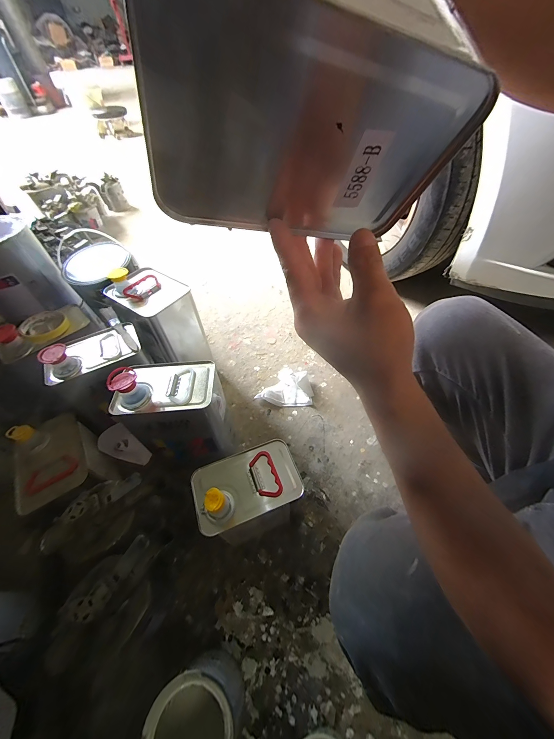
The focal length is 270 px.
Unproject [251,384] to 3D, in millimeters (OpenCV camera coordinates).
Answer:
(-73, 44, 777)

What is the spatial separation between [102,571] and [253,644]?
272 millimetres

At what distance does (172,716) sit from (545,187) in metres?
1.036

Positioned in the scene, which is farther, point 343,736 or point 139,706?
point 139,706

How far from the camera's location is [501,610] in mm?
165

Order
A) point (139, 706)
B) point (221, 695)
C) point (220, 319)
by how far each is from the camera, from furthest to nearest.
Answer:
point (220, 319) → point (139, 706) → point (221, 695)

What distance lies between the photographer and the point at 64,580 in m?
0.442

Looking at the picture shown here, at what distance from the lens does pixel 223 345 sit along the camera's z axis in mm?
874

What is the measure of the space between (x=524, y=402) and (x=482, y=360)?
0.072 m

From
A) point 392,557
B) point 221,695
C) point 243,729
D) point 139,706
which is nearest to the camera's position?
point 392,557

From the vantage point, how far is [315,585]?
48.9cm

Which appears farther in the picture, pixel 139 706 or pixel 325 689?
pixel 139 706

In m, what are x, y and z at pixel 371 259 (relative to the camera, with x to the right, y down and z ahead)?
(0.063, -0.073, 0.178)

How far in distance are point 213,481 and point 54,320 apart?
50.5 centimetres

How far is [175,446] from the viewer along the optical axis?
53.2cm

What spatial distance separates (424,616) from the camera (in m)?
0.208

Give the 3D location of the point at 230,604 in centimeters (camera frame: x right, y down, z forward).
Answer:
(-8.2, 41.5, 47.3)

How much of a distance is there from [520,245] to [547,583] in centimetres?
67.9

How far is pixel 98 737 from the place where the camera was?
0.328 m

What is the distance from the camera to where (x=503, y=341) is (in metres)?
0.337

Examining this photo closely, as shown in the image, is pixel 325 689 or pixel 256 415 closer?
pixel 325 689

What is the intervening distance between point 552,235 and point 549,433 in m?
0.462

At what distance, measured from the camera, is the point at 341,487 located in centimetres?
59.6
